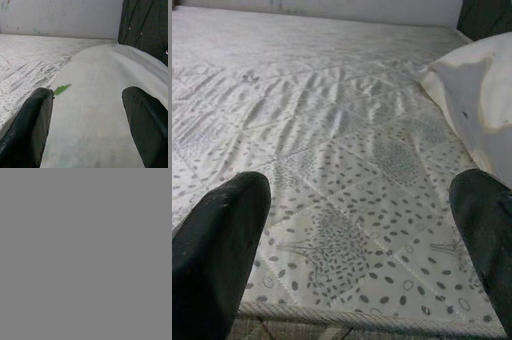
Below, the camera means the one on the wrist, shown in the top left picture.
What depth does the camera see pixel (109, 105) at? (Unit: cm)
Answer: 20.6 cm.
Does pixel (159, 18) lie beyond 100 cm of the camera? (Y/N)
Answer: N.
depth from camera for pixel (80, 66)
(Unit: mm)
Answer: 341 mm.
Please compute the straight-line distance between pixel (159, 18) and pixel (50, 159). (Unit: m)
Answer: 0.522 m.
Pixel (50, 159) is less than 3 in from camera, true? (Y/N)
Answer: N.
